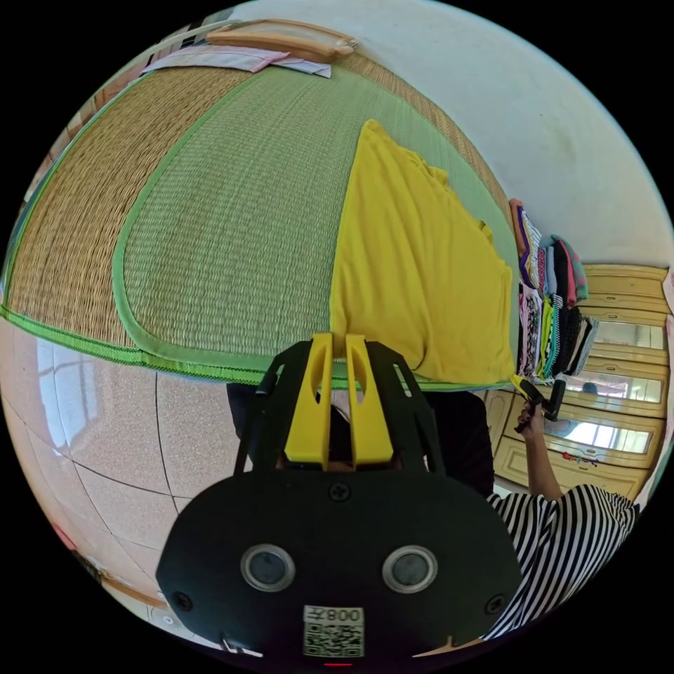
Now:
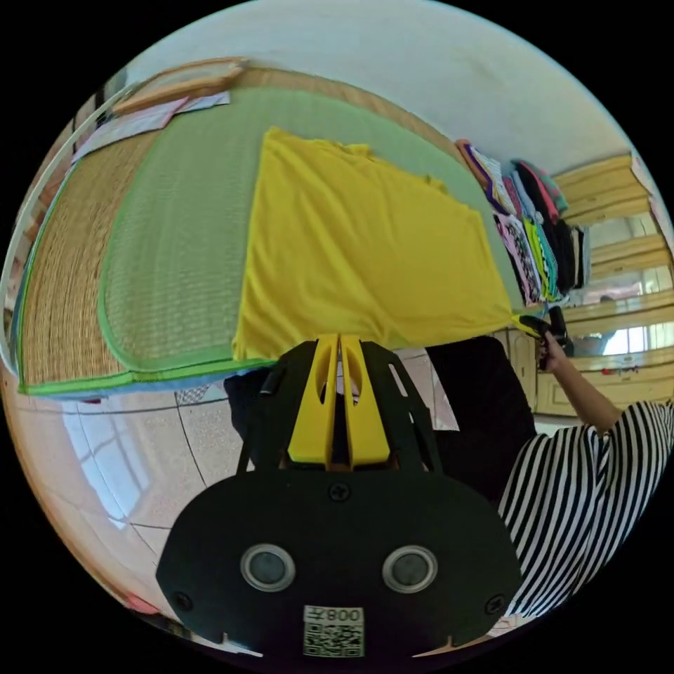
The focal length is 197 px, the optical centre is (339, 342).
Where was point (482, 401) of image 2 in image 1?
[457, 453]
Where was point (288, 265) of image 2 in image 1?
[359, 292]
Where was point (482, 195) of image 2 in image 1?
[516, 260]
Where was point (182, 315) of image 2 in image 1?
[226, 305]
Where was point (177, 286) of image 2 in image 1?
[229, 266]
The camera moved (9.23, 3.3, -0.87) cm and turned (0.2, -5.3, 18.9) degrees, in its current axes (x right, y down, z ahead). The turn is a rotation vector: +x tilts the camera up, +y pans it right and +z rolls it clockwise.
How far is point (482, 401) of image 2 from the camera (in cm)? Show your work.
Match in image 1: (457, 453)
Lens distortion: too large to triangulate
Estimated depth ≈ 44.4 cm
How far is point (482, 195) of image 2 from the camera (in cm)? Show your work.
Match in image 1: (516, 260)
Lens distortion: too large to triangulate
Estimated depth ≈ 66.6 cm
